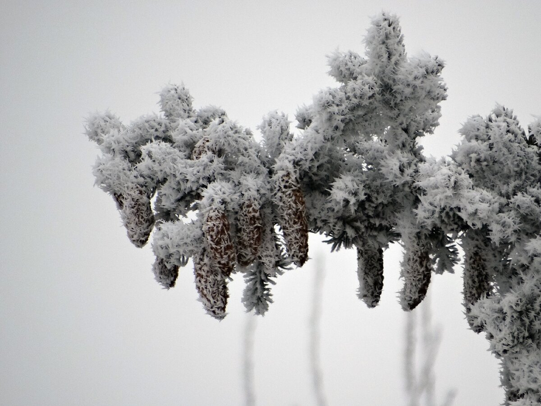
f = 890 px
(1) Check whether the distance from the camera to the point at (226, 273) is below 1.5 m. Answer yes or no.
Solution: yes
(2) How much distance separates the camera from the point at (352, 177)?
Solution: 1.034 m.
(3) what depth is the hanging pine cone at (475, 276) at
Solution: I'd estimate 1.074 m.
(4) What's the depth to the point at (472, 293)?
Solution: Close to 1.074 m.
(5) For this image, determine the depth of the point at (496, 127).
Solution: Approximately 1.018 m.
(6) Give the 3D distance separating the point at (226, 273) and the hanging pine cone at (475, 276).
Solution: Best guess: 0.310 m.
